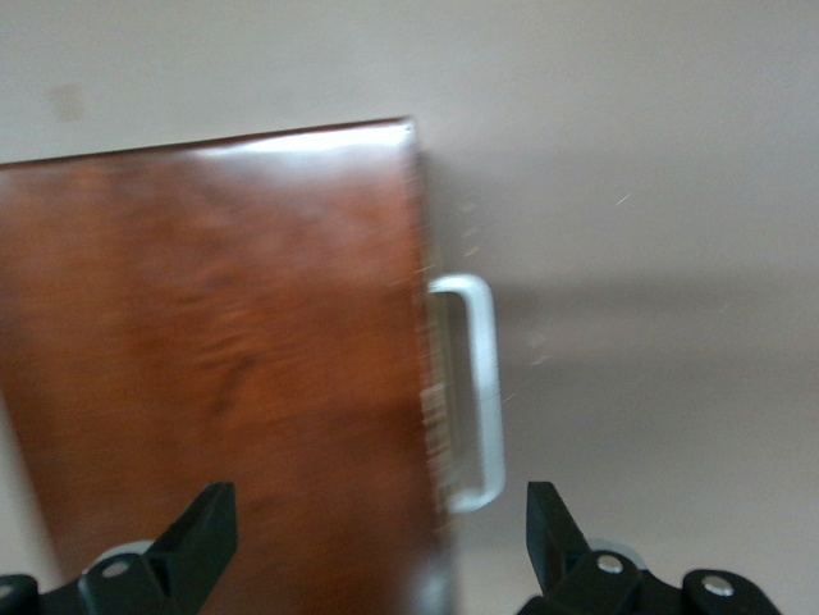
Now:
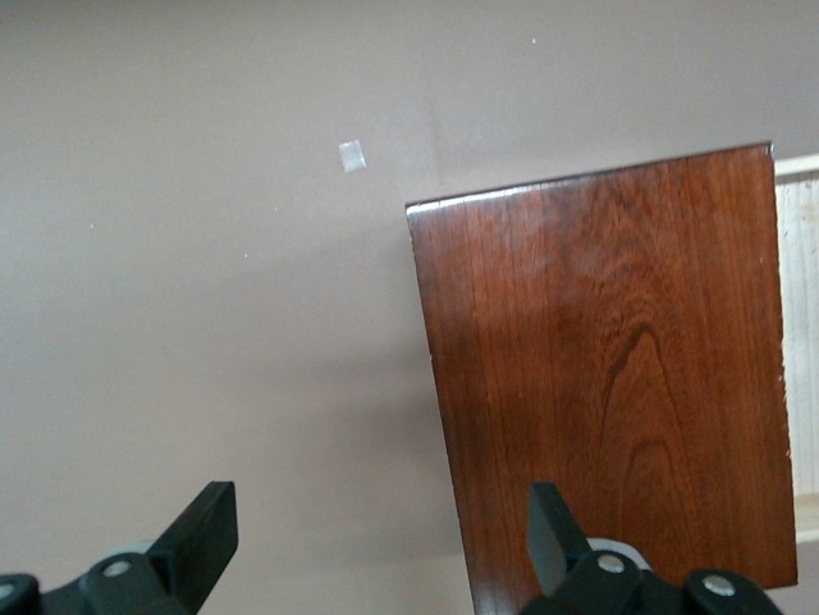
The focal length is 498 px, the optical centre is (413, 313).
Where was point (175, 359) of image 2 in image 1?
out of view
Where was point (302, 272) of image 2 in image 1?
hidden
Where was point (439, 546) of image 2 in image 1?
hidden
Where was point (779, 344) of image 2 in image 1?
[423, 394]
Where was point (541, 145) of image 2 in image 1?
[296, 108]
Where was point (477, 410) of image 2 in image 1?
[49, 444]
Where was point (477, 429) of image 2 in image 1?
[52, 468]
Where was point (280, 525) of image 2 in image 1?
[16, 525]
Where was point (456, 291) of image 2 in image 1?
[2, 293]
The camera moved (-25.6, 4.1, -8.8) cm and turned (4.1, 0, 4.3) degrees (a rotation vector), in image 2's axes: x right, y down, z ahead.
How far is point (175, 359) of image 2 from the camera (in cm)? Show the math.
In image 1: out of view, so can't triangulate
Depth ≈ 59.0 cm
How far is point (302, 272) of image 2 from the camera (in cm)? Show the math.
In image 1: hidden, so can't triangulate
Depth ≈ 56.9 cm
